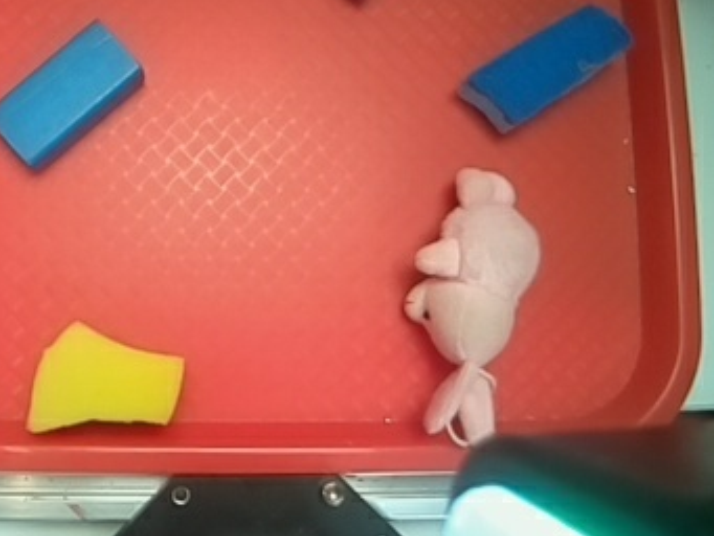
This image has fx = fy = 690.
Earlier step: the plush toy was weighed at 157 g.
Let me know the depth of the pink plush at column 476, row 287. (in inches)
10.9 inches
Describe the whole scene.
A red tray with a textured base holds two blue blocks near the top, a yellow irregular piece at the lower left and a pink plush animal lying on the right. A metal rail with a black bracket runs below the tray, and a dark, blurry part with a bright teal glow shows at the lower right.
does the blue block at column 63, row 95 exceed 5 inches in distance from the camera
yes
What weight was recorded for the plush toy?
157 g
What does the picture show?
It shows a red tray holding a pink plush toy, two blue blocks and a yellow piece, seen from above.
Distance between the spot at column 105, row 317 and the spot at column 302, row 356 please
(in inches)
3.3 inches
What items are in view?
Two blue blocks, a yellow piece, a pink plush toy, a red tray
